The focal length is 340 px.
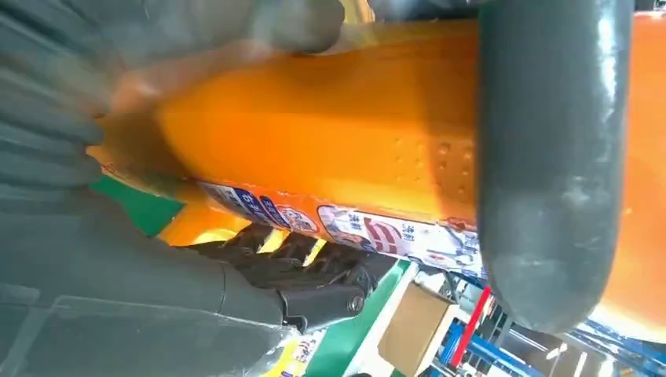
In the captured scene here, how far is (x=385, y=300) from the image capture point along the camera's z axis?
0.785 m

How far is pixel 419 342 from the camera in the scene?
2.932 feet

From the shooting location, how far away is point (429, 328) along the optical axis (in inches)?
35.22
